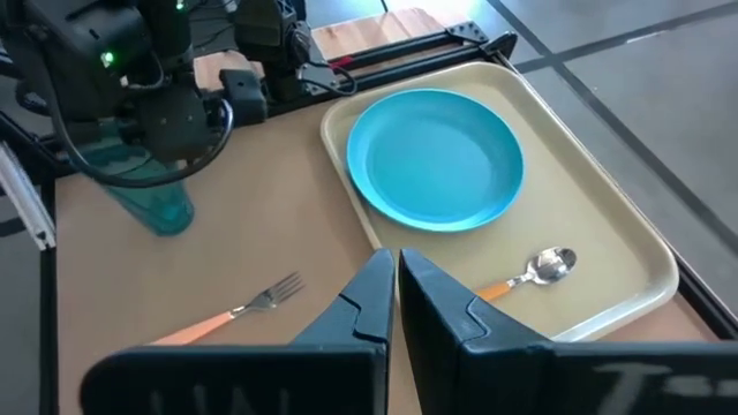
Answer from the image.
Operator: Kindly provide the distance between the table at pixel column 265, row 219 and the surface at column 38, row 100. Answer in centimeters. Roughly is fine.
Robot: 27 centimeters
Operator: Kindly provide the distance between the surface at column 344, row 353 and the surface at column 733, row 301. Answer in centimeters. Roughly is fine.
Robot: 202 centimeters
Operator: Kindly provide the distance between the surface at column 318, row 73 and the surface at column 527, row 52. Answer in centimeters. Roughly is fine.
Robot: 198 centimeters
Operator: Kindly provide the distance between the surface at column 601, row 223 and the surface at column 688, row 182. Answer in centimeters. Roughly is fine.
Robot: 166 centimeters
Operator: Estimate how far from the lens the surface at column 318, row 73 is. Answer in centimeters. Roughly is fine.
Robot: 62 centimeters
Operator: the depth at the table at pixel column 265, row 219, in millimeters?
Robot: 518 millimeters
